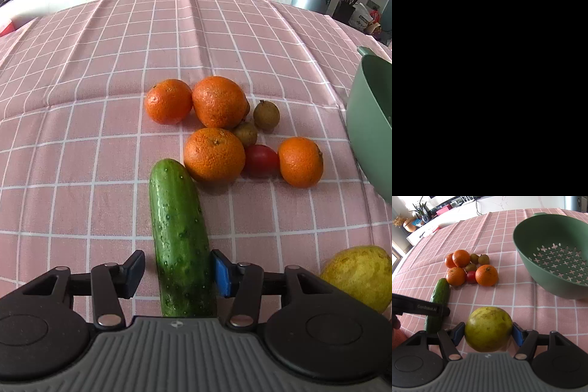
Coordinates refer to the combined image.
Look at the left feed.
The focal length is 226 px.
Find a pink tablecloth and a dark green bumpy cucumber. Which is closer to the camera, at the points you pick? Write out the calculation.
Pink tablecloth: at (54, 151), depth ~ 19.8 cm
Dark green bumpy cucumber: at (180, 229), depth ~ 13.3 cm
Compare the depths: 13.3 < 19.8
Closer to the camera: dark green bumpy cucumber
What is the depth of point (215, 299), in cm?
13.1
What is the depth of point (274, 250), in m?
0.165
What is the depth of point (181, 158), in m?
0.191
